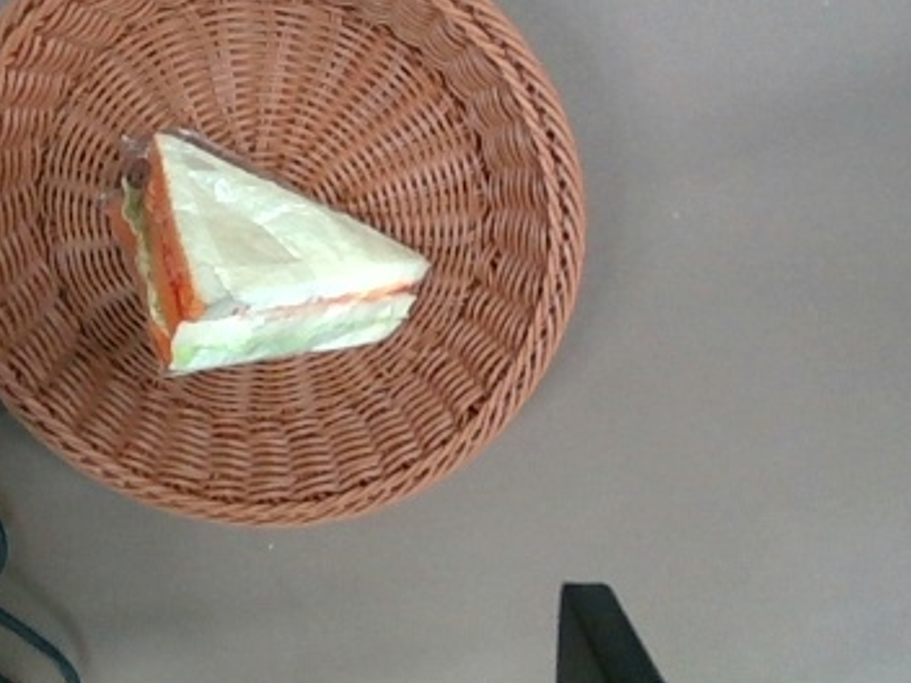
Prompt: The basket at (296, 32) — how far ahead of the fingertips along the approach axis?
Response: 12.9 inches

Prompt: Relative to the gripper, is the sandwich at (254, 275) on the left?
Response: yep

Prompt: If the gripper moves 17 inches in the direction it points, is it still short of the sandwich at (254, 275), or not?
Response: nope

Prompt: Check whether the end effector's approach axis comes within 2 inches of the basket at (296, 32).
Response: nope

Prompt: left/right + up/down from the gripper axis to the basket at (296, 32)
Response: left: 0.4 inches, then up: 4.5 inches

